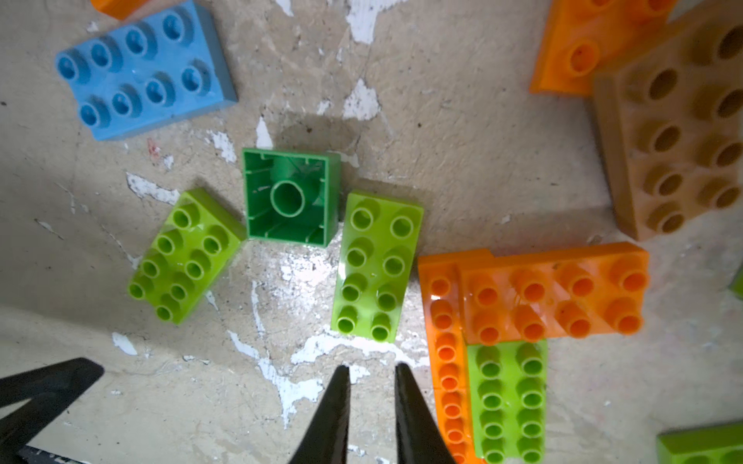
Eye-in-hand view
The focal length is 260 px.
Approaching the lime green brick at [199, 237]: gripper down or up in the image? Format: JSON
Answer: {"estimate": "up"}
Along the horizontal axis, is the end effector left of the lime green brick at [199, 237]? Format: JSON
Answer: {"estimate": false}
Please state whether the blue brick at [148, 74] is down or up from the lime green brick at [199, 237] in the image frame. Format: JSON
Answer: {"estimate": "up"}
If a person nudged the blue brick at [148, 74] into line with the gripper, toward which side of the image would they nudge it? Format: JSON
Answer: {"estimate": "right"}
